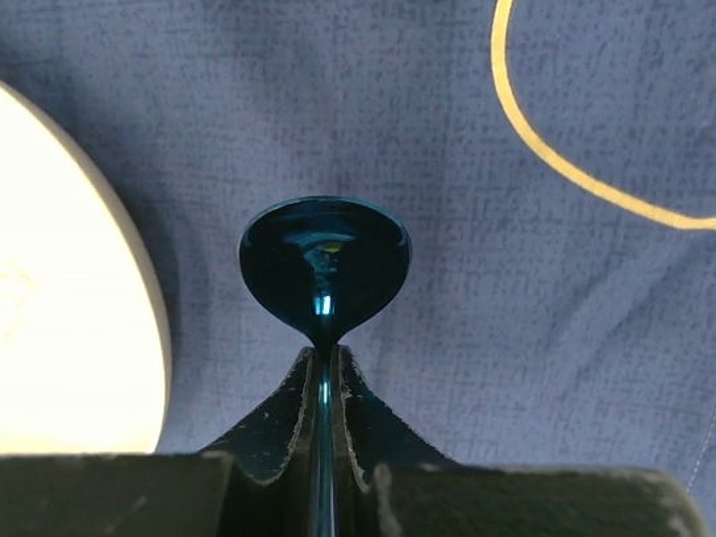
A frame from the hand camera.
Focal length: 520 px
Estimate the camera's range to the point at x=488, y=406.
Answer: ~17.6 cm
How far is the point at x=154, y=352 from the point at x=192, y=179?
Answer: ~6.0 cm
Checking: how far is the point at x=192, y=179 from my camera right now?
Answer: ~17.4 cm
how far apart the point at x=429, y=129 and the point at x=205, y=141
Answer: ~7.2 cm
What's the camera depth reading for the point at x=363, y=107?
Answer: ~15.4 cm
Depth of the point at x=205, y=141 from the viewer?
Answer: ~16.9 cm
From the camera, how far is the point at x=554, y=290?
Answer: ~15.8 cm
